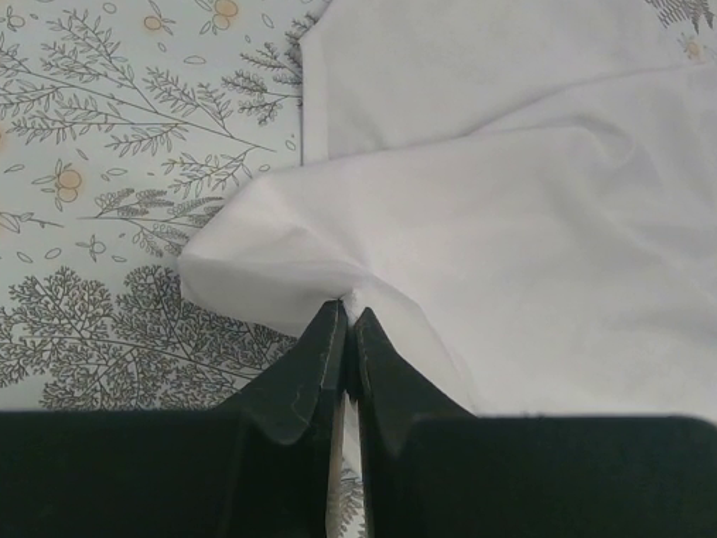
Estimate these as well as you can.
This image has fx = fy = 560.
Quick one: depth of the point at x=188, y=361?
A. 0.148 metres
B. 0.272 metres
B
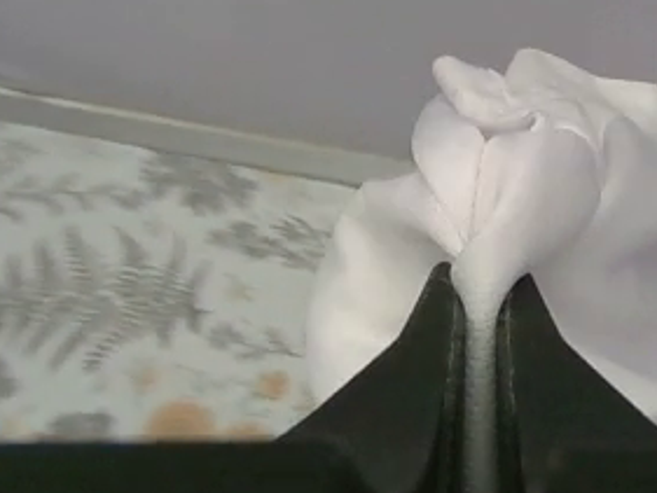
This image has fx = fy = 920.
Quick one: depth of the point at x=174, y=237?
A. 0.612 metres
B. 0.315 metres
A
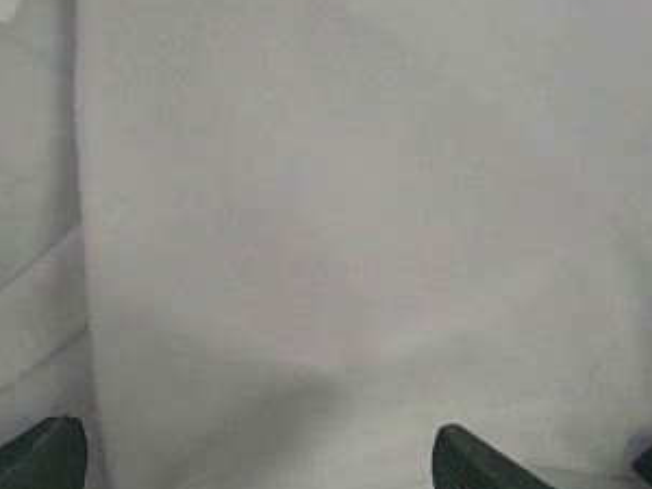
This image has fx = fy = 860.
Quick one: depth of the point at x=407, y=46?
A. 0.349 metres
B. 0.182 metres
B
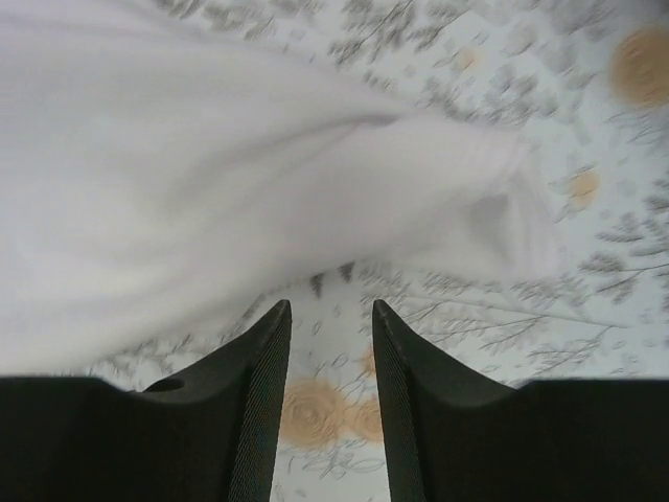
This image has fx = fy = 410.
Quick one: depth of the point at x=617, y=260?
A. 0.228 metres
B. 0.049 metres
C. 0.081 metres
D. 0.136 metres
A
